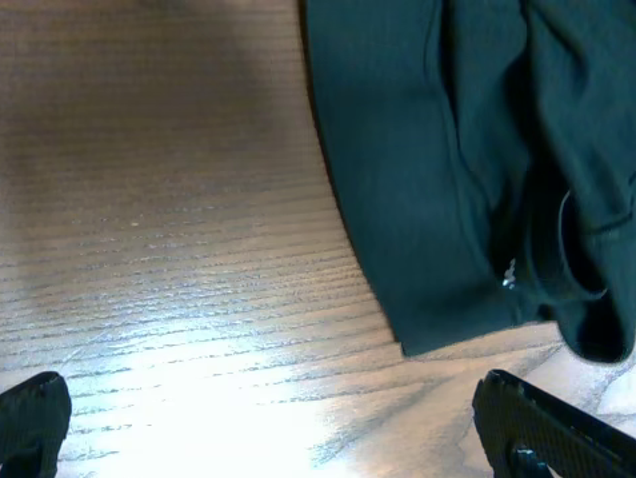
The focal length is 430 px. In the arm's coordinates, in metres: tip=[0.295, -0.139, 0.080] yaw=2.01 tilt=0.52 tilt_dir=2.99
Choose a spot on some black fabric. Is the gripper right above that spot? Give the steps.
Black fabric: pixel (506, 111)
Spot straight below the gripper: (204, 314)
Error right in the picture ~ 0.145 m
Error up in the picture ~ 0.095 m
Picture right, in the arm's axes = (cos(yaw), sin(yaw)) = (cos(2.01), sin(2.01)) = (-0.425, 0.905)
Picture up, in the arm's axes = (-sin(yaw), cos(yaw)) = (-0.905, -0.425)
Move = error right * picture right + error up * picture up = 0.145 * (-0.425, 0.905) + 0.095 * (-0.905, -0.425) = (-0.148, 0.091) m
New position = tip + move = (0.295, -0.139) + (-0.148, 0.091) = (0.147, -0.048) m
Length of the move = sqrt((-0.148)**2 + 0.091**2) = 0.174 m
Lined up (within 0.02 m)? 0.174 >= 0.02, so no
